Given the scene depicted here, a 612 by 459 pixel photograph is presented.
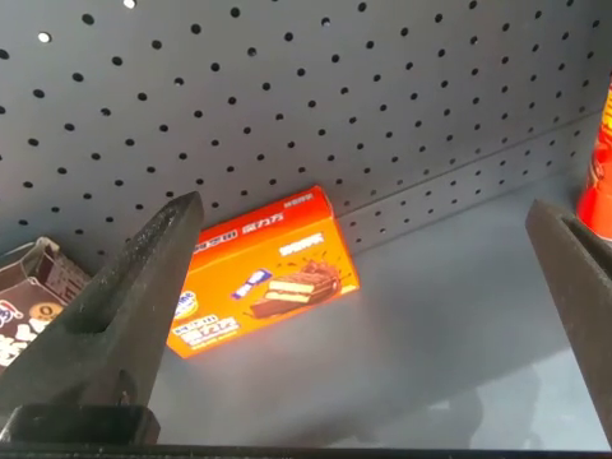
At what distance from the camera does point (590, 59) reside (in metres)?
0.314

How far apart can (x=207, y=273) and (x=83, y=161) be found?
0.109m

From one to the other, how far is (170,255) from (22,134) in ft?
0.672

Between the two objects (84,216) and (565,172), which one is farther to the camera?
(565,172)

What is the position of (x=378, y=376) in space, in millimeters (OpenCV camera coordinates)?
(55, 113, 313)

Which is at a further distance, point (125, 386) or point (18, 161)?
point (18, 161)

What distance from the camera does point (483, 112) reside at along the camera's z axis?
12.77 inches

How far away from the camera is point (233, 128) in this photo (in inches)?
11.12

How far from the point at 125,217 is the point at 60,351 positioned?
24.8cm

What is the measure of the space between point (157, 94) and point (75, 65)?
4.3cm

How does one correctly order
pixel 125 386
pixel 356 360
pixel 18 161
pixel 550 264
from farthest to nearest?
pixel 356 360
pixel 18 161
pixel 550 264
pixel 125 386

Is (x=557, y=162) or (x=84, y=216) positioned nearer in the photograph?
(x=84, y=216)

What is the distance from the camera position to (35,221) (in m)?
0.287

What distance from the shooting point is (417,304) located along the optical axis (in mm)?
342

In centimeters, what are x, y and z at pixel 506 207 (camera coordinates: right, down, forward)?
(19.0, -2.1, 38.1)

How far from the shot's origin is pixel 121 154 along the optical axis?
0.900 feet

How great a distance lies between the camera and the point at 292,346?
1.147 feet

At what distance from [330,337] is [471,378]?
114 mm

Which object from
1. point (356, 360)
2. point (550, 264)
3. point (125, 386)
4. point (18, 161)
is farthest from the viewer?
point (356, 360)

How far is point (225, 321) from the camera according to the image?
1.148ft

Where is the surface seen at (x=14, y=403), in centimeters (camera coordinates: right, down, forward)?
(-4.5, 2.7, 6.6)

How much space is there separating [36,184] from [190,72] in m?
0.123

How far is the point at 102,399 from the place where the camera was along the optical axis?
7.3 cm
